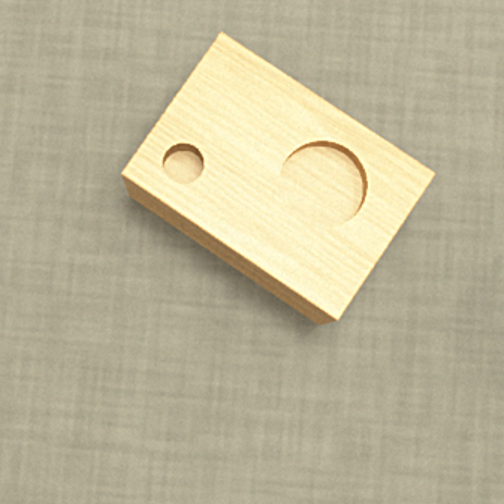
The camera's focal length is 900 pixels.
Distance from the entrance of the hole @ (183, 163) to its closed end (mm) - 14 millimetres
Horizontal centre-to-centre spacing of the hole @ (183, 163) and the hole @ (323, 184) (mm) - 59 millimetres
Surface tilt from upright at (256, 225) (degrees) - 90°
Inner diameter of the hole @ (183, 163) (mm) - 18 millimetres
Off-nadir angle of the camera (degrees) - 8°
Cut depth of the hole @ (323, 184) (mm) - 10 millimetres
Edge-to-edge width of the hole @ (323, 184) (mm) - 37 millimetres
